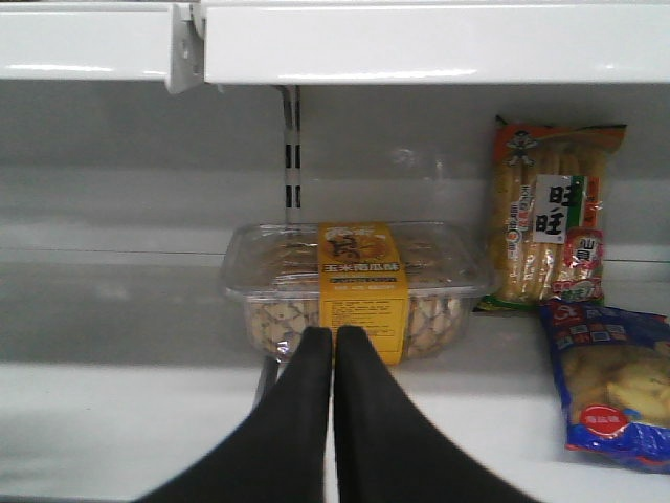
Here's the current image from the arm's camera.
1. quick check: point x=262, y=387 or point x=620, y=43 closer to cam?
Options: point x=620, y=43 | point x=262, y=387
point x=620, y=43
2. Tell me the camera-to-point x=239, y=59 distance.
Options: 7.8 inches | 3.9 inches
7.8 inches
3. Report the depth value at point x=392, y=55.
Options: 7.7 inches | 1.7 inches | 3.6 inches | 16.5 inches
7.7 inches
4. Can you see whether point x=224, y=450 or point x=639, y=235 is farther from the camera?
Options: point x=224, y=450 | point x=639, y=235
point x=639, y=235
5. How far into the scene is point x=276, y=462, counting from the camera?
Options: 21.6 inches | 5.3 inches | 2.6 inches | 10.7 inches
2.6 inches
